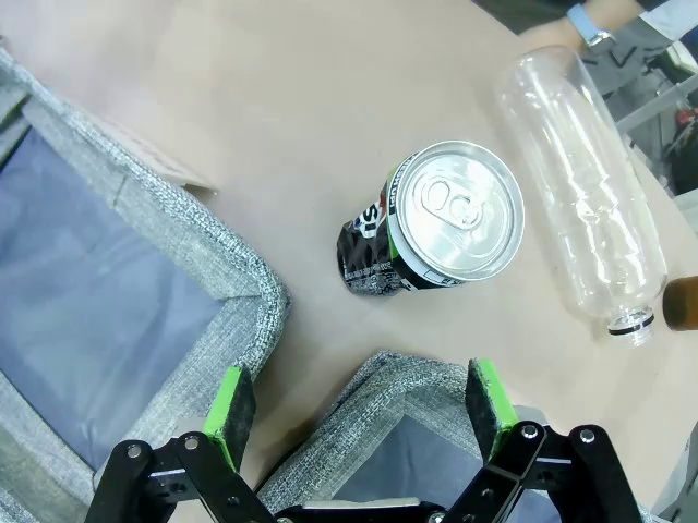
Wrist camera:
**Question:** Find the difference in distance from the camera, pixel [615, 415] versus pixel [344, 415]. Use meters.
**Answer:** About 0.104m

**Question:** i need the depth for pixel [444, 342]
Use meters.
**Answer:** About 0.267m

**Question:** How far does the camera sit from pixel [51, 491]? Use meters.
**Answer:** About 0.181m

